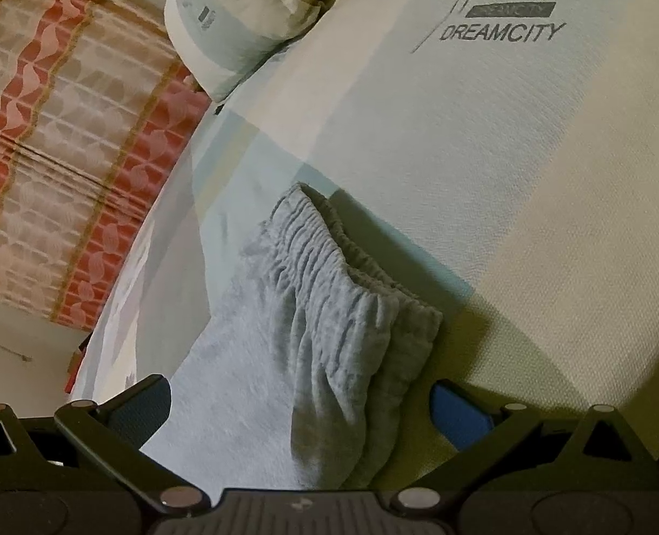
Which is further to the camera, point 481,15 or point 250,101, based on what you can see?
point 250,101

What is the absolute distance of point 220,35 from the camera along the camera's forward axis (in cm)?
71.4

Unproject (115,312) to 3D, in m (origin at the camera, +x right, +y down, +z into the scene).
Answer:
(-0.563, 0.114, 0.952)

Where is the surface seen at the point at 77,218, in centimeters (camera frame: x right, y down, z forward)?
(-167.9, -35.0, 231.2)

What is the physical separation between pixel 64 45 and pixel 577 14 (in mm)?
2775

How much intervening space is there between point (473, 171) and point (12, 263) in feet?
10.16

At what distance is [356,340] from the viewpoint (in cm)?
13.8

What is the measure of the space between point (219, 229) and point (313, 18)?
0.44m

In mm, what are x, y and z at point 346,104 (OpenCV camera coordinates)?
(16, -139, 322)

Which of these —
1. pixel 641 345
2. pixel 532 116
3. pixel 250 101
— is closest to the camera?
pixel 641 345

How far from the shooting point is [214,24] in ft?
2.25

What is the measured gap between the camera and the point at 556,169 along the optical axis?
0.14 m

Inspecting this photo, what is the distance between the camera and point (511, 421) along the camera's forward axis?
0.279 feet

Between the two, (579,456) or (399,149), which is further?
(399,149)

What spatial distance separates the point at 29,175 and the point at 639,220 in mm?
2927

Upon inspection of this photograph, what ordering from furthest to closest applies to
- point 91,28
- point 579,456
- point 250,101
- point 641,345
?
1. point 91,28
2. point 250,101
3. point 641,345
4. point 579,456

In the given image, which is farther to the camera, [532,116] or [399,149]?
[399,149]

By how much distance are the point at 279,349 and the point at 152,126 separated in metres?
2.52

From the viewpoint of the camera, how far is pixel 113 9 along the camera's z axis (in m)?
1.87

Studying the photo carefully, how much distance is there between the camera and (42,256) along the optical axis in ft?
7.56

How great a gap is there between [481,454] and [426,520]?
0.03 m

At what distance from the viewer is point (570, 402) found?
0.354 feet

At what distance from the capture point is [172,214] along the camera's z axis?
81.3cm
